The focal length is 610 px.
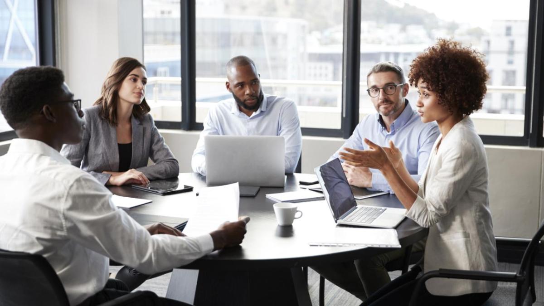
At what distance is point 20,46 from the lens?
462cm

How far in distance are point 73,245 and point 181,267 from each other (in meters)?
0.32

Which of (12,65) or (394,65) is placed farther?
(12,65)

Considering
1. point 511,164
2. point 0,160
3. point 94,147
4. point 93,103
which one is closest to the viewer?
point 0,160

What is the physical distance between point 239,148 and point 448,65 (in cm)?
95

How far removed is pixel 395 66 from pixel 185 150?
6.95 feet

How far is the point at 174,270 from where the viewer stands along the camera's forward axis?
254cm

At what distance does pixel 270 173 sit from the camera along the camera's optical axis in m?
2.74

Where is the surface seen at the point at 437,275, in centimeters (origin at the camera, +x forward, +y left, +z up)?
(188, -51, -38)

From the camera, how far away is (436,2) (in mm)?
4320

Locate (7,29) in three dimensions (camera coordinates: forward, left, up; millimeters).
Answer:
(4492, 1947, 912)

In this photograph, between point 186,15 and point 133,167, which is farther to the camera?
point 186,15

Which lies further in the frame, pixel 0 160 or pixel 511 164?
pixel 511 164

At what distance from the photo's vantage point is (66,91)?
173 cm

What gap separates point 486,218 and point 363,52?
2563 mm

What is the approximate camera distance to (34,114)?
164 cm

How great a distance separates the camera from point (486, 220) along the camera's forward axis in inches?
84.6

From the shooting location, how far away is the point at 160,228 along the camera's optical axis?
6.34 feet

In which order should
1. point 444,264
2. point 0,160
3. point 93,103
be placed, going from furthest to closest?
point 93,103 → point 444,264 → point 0,160

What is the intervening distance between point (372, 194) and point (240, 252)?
100 cm

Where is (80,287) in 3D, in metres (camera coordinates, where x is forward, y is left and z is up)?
(1.63, 0.51, -0.36)

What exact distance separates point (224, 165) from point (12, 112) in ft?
3.94

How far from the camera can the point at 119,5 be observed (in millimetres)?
4730
